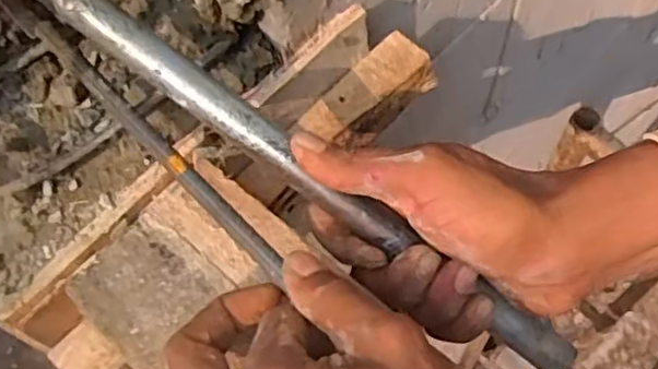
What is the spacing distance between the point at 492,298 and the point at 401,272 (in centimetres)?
4.4

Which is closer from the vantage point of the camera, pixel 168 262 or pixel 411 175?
pixel 411 175

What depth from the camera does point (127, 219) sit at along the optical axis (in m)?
0.343

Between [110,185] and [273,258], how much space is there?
10.4 cm

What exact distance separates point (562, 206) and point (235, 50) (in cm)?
18.9

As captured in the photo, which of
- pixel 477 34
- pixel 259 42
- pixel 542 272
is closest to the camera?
pixel 542 272

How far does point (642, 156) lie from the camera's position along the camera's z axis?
0.281 metres

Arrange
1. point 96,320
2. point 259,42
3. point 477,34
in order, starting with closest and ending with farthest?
point 96,320
point 259,42
point 477,34

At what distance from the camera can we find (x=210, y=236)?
337mm

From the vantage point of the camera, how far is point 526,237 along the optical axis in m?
0.277

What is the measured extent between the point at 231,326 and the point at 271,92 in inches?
5.16

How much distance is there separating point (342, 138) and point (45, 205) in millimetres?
160

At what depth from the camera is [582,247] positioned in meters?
0.283

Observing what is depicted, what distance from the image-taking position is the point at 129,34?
0.305m

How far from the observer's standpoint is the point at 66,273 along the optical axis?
33.4 cm

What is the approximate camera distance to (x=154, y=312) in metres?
0.319

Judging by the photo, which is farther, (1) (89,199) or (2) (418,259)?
(1) (89,199)

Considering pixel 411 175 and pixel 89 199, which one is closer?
pixel 411 175

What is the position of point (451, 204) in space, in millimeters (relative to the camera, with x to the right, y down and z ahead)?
(49, 8, 281)

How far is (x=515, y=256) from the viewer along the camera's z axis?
0.281 m

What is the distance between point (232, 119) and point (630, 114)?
1.946 metres

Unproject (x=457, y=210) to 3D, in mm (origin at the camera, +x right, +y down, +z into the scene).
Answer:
(51, 10, 280)

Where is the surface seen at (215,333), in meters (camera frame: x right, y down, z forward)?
(-0.045, 0.060, 0.283)
